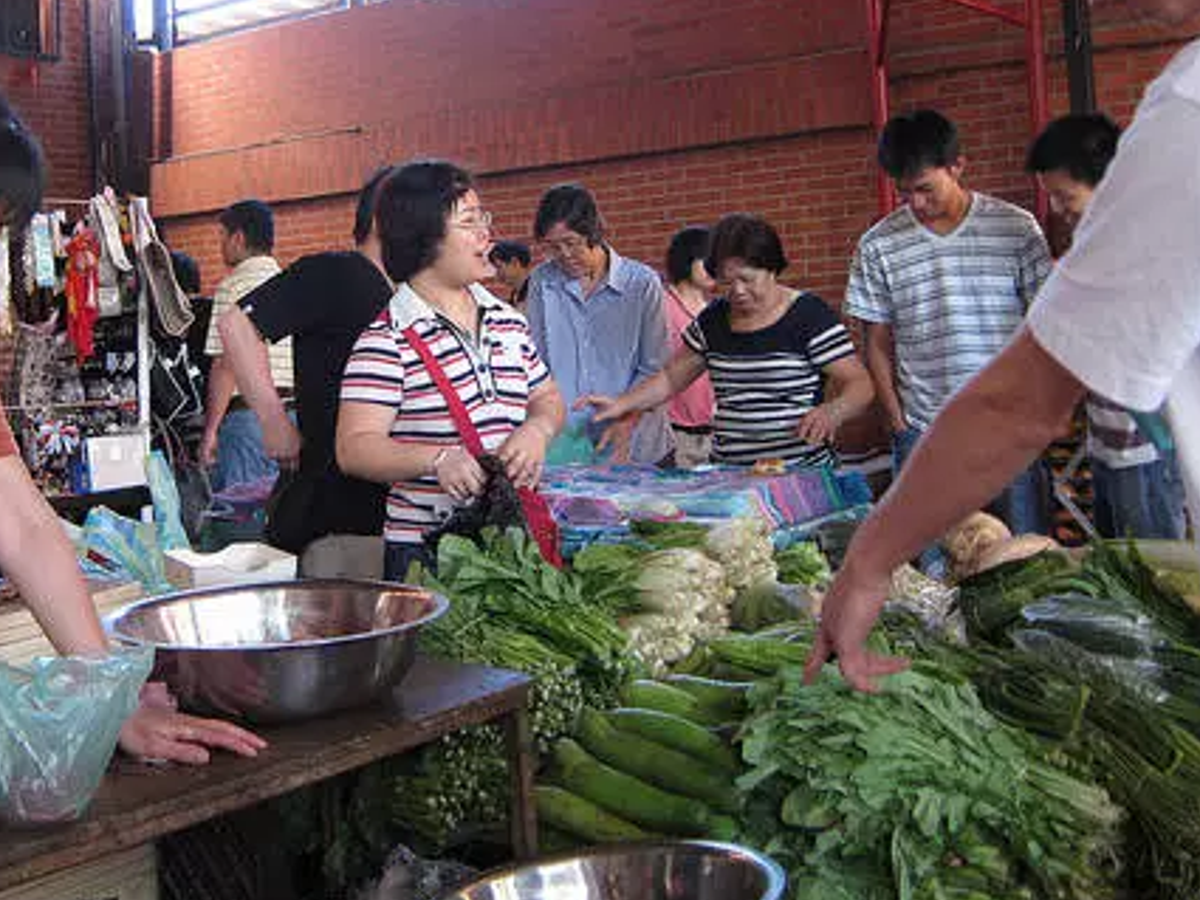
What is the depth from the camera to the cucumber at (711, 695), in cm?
225.2
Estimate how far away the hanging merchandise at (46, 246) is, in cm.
733.6
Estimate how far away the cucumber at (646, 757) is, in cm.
211.5
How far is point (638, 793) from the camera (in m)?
2.084
